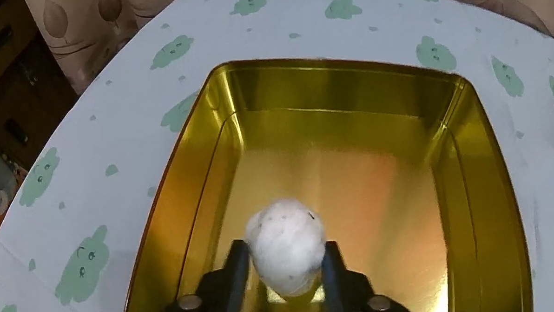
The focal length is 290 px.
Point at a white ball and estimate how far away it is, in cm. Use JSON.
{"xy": [286, 251], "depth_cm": 10.5}
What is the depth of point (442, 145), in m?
0.184
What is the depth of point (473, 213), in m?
0.147
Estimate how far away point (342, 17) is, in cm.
29.6
